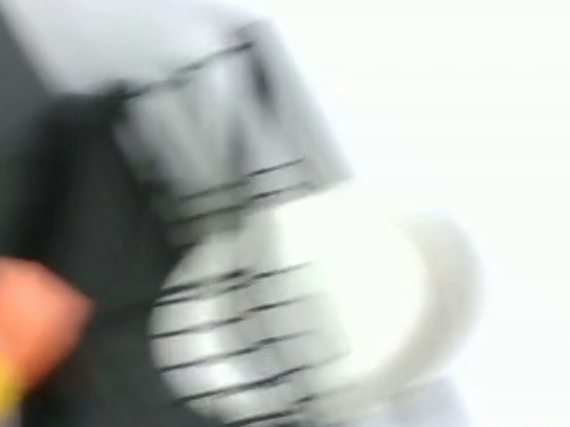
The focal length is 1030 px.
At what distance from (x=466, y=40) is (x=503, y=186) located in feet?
0.394

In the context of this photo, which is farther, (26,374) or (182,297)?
(182,297)

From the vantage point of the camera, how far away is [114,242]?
66.2 cm

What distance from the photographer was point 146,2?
2.309 feet

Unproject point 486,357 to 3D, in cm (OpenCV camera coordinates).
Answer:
(16.3, 11.8, 86.8)

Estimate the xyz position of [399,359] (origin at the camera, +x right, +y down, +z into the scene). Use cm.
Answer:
(7.7, 9.9, 71.4)

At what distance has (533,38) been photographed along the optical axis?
727 mm

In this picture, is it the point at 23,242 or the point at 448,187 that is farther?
the point at 448,187

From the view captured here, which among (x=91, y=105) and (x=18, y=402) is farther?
(x=91, y=105)

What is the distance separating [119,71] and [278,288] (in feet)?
0.641

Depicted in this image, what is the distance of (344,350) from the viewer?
0.710 m

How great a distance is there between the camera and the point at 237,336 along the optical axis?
27.24 inches

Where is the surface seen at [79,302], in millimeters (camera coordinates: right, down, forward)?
(-116, 51, 581)

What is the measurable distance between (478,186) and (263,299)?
0.201m

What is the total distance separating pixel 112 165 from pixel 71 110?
5.0 centimetres

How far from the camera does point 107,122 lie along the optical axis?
2.353 ft

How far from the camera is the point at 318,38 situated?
0.722m

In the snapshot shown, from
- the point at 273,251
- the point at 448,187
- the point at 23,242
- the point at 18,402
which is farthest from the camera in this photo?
the point at 448,187

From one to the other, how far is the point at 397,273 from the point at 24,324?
0.290 metres

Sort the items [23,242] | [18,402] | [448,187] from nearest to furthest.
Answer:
[18,402] < [23,242] < [448,187]

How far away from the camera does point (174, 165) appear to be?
76.8 cm

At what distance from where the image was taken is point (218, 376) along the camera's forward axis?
698 mm

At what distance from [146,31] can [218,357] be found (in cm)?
23.0
